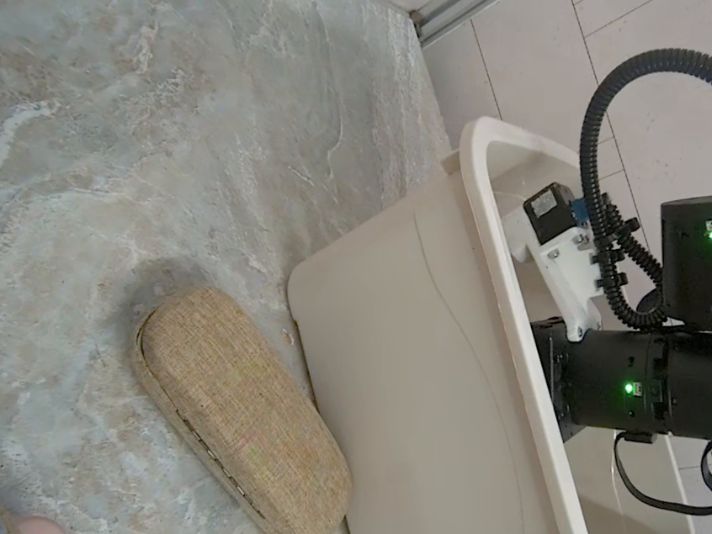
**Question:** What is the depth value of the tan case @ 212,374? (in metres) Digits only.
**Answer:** 0.287

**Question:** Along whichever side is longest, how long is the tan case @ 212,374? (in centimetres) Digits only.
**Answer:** 15.2

